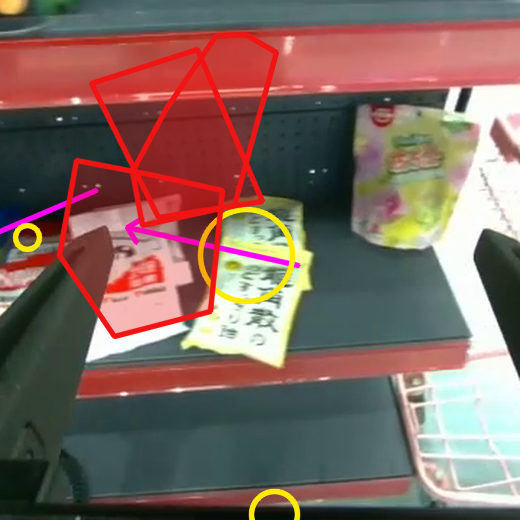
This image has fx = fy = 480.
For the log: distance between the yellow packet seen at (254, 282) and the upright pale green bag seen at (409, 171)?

10.6 in

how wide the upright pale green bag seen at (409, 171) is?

6.2 in

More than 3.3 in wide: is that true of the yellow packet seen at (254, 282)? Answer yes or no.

Yes

